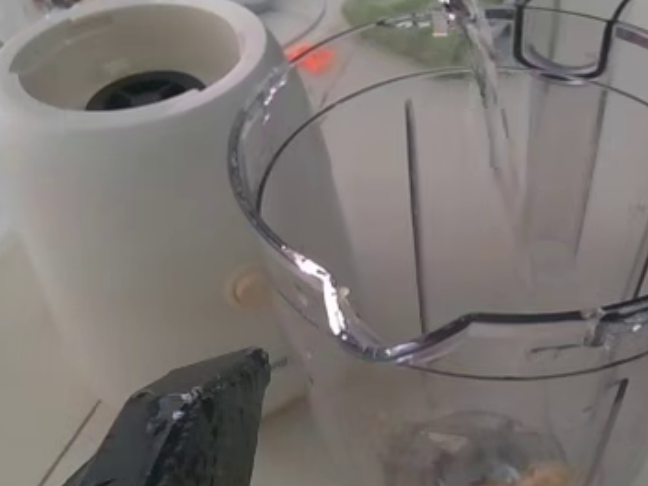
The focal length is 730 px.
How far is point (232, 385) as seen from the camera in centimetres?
8.7

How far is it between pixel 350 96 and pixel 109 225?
0.10 m

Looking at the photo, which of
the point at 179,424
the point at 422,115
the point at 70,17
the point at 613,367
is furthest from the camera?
the point at 70,17

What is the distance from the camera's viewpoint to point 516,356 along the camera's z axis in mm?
133

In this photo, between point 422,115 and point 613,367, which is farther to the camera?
point 422,115

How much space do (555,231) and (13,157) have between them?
188mm

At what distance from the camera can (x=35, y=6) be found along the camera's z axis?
65.6 cm

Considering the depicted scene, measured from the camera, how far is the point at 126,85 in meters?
0.31

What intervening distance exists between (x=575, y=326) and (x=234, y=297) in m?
0.18

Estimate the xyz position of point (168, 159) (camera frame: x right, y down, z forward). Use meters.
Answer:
(-0.051, -0.027, 0.255)

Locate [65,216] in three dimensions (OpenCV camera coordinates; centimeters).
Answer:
(-8.8, -0.9, 26.5)

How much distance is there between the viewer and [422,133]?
0.805ft

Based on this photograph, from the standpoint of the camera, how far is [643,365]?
142 millimetres

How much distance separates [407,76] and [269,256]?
0.10 metres

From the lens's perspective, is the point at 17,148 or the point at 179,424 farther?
the point at 17,148

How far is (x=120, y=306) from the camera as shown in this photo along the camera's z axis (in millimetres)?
281

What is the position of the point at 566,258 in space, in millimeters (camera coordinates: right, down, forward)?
(88, 5, 258)

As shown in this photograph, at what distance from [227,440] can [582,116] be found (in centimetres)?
18.2

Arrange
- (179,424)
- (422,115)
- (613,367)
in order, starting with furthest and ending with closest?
(422,115) → (613,367) → (179,424)

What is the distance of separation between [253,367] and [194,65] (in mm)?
233

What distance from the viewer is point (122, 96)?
0.30 meters

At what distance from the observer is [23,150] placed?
0.26 metres
